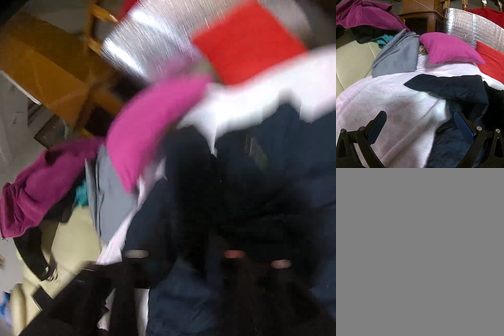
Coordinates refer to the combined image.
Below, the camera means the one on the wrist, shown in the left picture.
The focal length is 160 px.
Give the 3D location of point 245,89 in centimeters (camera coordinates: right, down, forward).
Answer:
(24.3, -26.3, 43.0)

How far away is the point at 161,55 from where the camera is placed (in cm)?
70.4

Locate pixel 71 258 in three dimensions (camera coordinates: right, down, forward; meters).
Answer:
(-0.429, 0.373, 0.510)

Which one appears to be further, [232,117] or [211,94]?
[211,94]

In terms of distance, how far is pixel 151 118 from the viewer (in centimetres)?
43.6

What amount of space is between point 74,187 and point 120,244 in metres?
0.35

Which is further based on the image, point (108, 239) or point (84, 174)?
point (84, 174)

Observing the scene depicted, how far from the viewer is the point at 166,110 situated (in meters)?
0.42

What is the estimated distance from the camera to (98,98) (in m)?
0.75

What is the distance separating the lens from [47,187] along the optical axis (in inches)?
21.07

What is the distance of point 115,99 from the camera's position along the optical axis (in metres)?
0.76

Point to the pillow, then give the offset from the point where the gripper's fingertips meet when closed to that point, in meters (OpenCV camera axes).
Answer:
(153, 124), offset (-0.052, -0.169, 0.306)

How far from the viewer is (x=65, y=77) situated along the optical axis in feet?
2.16

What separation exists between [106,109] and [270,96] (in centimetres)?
79.4

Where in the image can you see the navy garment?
[309,186]

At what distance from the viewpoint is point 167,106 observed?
422 millimetres

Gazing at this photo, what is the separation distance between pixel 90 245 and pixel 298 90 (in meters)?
0.89

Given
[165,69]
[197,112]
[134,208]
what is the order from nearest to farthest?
[197,112]
[134,208]
[165,69]

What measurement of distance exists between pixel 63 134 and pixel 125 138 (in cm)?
440.0
